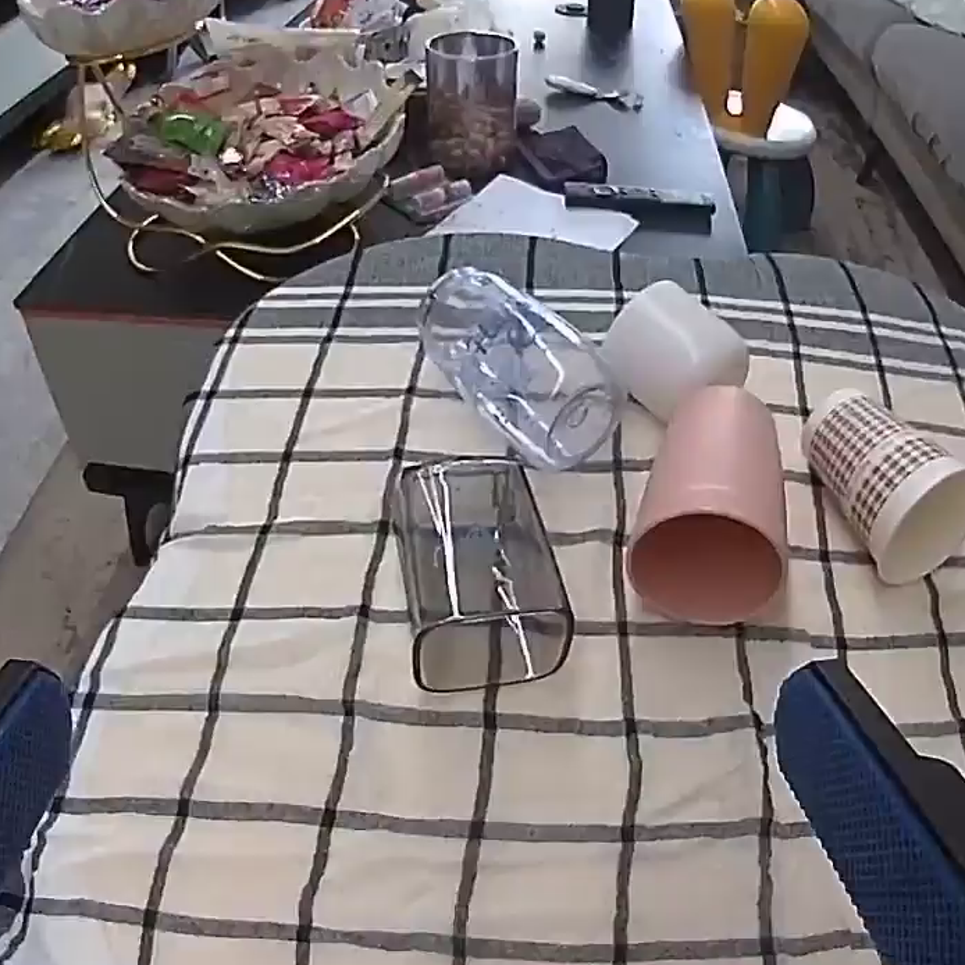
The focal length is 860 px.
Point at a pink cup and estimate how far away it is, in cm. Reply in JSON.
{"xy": [707, 526], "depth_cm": 37.5}
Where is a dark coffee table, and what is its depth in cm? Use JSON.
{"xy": [654, 134], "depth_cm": 99.7}
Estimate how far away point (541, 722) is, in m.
0.349
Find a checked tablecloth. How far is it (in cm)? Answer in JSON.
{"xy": [433, 872], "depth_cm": 30.0}
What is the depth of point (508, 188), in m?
0.863
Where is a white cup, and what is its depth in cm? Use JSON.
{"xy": [676, 345], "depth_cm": 44.6}
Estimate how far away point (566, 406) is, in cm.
42.1
